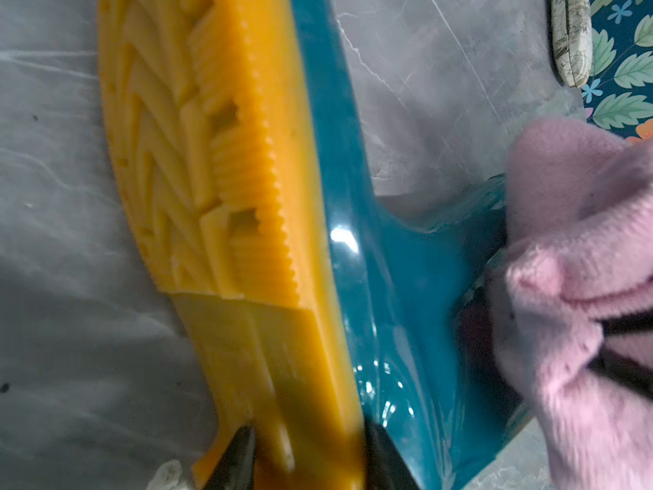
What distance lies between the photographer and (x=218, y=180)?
6.6 centimetres

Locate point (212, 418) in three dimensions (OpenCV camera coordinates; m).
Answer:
(-0.043, 0.062, 0.120)

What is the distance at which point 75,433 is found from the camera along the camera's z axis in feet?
0.31

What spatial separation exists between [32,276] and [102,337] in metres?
0.03

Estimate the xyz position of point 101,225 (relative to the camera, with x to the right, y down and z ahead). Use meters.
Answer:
(-0.074, -0.006, 0.105)

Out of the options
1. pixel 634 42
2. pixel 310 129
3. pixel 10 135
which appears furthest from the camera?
pixel 634 42

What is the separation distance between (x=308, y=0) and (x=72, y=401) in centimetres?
12.3

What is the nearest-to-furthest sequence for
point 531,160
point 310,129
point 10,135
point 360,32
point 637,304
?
point 310,129 → point 10,135 → point 637,304 → point 531,160 → point 360,32

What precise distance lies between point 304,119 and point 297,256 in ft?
0.09

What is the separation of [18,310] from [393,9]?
0.24 m

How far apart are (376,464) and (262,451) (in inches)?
1.24

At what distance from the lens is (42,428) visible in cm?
9.0

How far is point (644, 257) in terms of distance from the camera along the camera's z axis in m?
0.12

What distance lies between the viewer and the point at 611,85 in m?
0.53

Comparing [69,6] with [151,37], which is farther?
[69,6]

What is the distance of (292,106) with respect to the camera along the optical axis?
0.210ft

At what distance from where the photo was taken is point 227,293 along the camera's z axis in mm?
71

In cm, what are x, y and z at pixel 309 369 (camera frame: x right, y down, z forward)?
(-0.4, 2.6, 7.2)

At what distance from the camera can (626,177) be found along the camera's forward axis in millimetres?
125

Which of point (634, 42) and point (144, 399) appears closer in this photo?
point (144, 399)

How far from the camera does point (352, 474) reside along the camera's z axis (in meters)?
0.08

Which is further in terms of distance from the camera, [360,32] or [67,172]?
[360,32]

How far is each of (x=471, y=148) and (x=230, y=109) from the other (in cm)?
24.1
